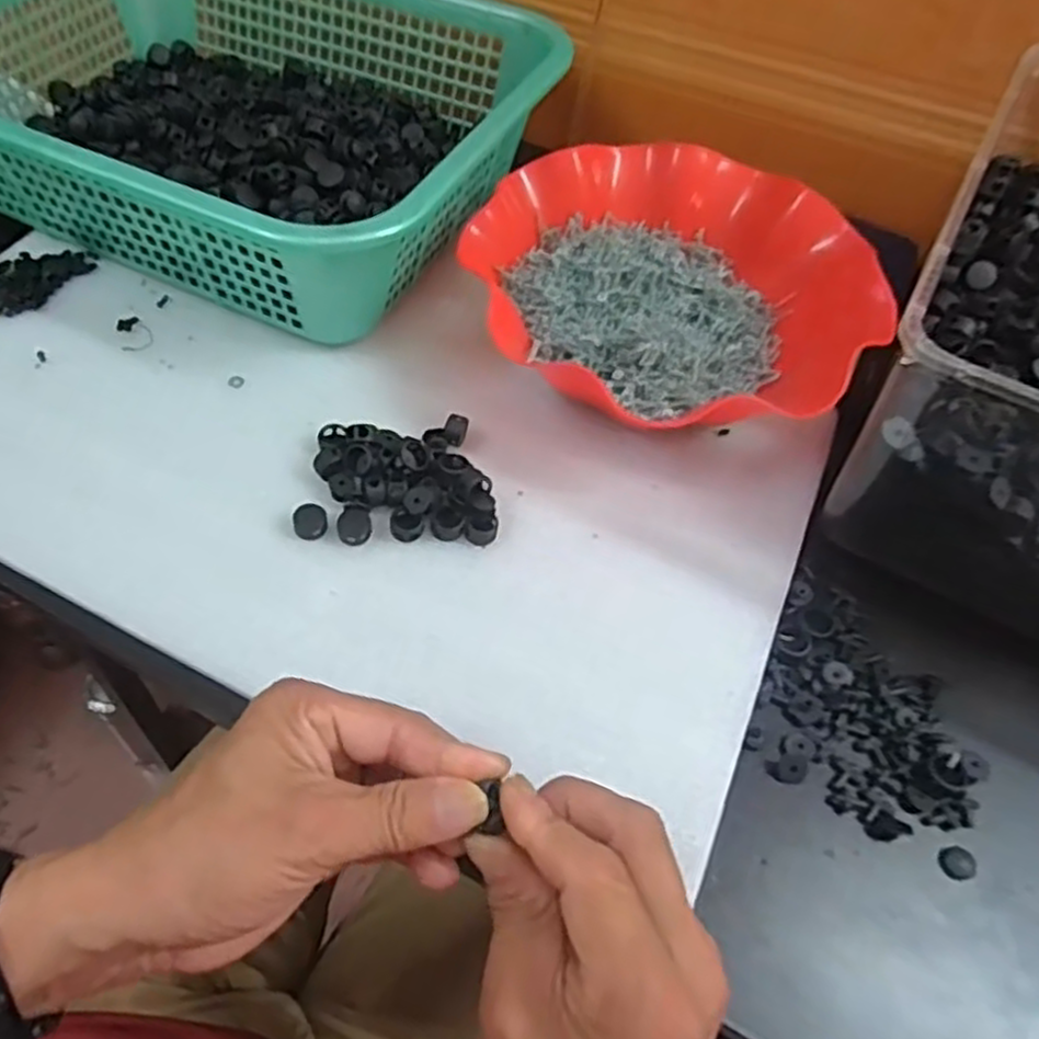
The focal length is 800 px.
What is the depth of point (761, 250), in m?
0.446
